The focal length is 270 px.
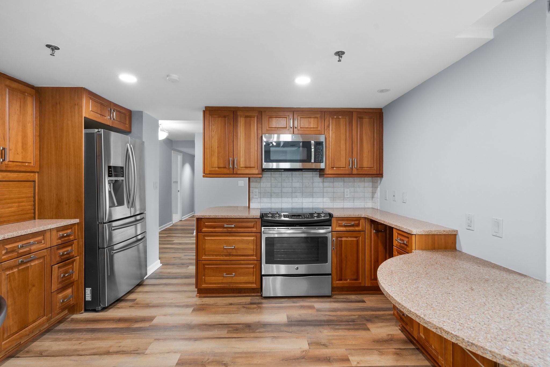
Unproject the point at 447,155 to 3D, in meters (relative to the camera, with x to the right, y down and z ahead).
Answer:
(1.41, -0.23, 2.23)

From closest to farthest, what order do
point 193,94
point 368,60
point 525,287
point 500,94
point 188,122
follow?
point 525,287
point 500,94
point 368,60
point 193,94
point 188,122

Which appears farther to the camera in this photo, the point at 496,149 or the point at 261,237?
the point at 261,237

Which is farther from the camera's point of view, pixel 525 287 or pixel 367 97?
pixel 367 97

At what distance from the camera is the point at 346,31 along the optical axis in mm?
1666

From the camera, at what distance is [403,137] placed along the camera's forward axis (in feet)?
9.71

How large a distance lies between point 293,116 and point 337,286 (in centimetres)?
209

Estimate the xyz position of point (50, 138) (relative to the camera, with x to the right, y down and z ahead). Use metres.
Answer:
(-2.19, -0.44, 2.65)

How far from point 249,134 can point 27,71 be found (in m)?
2.08

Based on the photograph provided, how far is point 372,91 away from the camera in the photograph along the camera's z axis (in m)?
2.79

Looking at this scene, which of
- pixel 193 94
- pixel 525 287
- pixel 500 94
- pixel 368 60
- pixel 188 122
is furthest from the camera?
pixel 188 122

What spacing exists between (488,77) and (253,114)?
2291 millimetres

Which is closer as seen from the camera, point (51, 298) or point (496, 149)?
point (496, 149)

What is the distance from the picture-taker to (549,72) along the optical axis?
1.39 metres

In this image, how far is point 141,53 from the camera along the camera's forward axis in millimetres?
1955

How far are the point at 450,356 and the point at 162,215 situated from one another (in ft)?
21.2

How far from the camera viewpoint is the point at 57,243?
2377 mm

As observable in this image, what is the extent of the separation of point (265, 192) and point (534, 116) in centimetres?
275

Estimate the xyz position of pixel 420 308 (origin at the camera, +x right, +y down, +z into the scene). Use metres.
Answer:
(0.55, 0.47, 1.03)

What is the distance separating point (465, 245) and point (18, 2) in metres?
3.12

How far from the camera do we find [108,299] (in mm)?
2719

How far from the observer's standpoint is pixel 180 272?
3.79 m

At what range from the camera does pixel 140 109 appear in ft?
11.3
